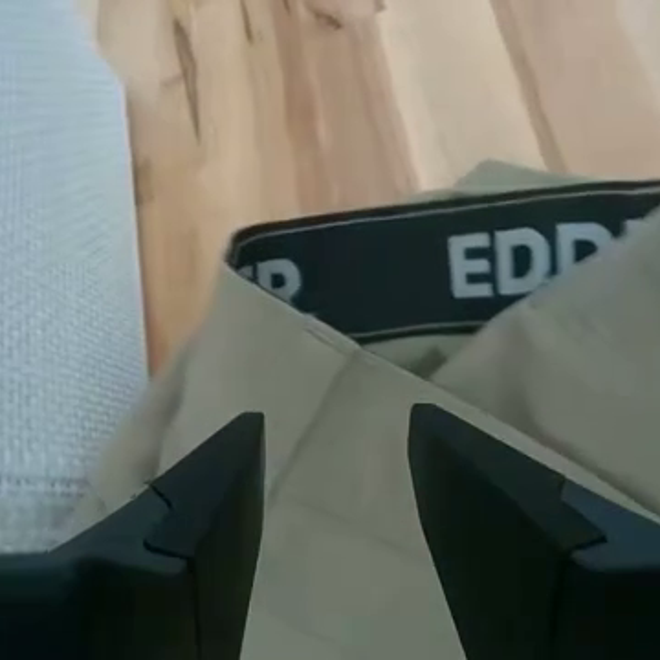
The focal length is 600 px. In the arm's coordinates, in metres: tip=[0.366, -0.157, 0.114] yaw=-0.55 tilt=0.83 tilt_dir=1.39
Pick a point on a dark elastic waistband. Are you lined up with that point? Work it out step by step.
Dark elastic waistband: pixel (503, 266)
Going straight down, the gripper lands at: (440, 512)
Offset right in the picture ≈ 0.033 m
Offset up in the picture ≈ 0.069 m
Picture right, in the arm's axes = (cos(yaw), sin(yaw)) = (cos(-0.55), sin(-0.55)) = (0.853, -0.523)
Picture up, in the arm's axes = (-sin(yaw), cos(yaw)) = (0.523, 0.853)
Move = offset right × picture right + offset up × picture up = 0.033 × (0.853, -0.523) + 0.069 × (0.523, 0.853) = (0.064, 0.042) m
Target = tip + move = (0.366, -0.157) + (0.064, 0.042) = (0.430, -0.115) m
Length of the move = √(0.064² + 0.042²) = 0.077 m
Lined up (within 0.02 m)? 0.077 ≥ 0.02, so no
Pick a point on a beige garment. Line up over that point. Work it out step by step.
Beige garment: pixel (576, 422)
Going straight down, the gripper lands at: (440, 512)
Offset right in the picture ≈ 0.044 m
Offset up in the picture ≈ 0.014 m
Picture right, in the arm's axes = (cos(yaw), sin(yaw)) = (cos(-0.55), sin(-0.55)) = (0.853, -0.523)
Picture up, in the arm's axes = (-sin(yaw), cos(yaw)) = (0.523, 0.853)
Move = offset right × picture right + offset up × picture up = 0.044 × (0.853, -0.523) + 0.014 × (0.523, 0.853) = (0.045, -0.011) m
Target = tip + move = (0.366, -0.157) + (0.045, -0.011) = (0.411, -0.168) m
Length of the move = √(0.045² + (-0.011)²) = 0.046 m
Lined up before moving (within 0.02 m)? 0.046 ≥ 0.02, so no
